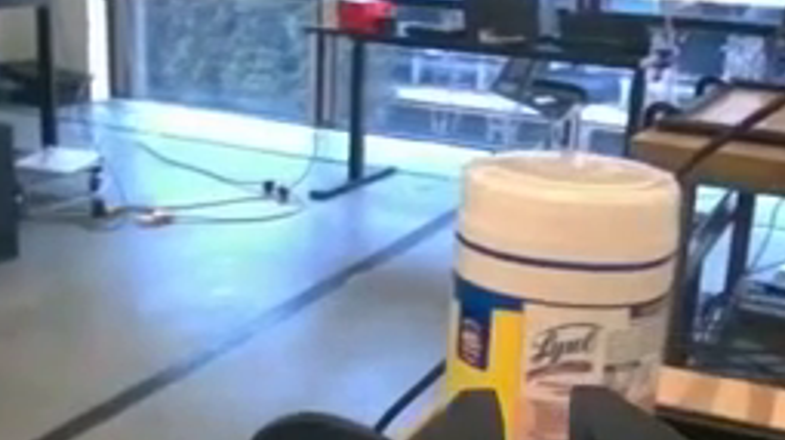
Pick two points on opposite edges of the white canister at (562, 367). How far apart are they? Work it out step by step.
Physical size ≈ 10.0 cm
Edge pixels: (450, 355), (658, 378)
Apparent size = √((658 − 450)² + (378 − 355)²) = 209 px
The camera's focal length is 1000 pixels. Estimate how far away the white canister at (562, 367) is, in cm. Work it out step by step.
Depth = focal length × physical size ÷ apparent size = 1000 × 10.0 ÷ 209 = 47.8 cm
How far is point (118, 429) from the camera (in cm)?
252.2
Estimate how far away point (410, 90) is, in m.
5.102
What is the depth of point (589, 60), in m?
4.173
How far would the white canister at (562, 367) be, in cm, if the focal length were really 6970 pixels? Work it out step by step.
Depth = focal length × physical size ÷ apparent size = 6970 × 10.0 ÷ 209 = 333.5 cm
